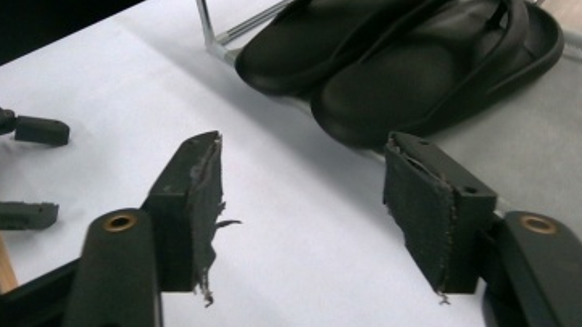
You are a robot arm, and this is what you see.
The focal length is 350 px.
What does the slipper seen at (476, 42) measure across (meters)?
0.103 meters

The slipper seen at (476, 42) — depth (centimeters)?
30.6 centimeters

